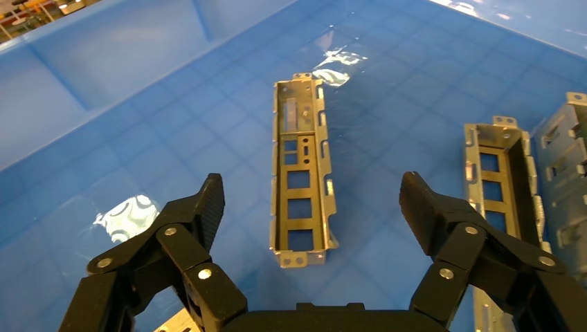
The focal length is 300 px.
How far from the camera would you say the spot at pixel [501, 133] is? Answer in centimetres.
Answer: ~18.2 centimetres
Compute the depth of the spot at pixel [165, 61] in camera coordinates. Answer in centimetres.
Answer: ~26.6 centimetres
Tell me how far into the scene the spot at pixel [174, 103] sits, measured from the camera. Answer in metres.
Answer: ~0.252 metres
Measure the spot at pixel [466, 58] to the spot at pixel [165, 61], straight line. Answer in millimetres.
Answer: ~260 millimetres
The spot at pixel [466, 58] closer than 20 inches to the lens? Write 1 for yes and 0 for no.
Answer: 1
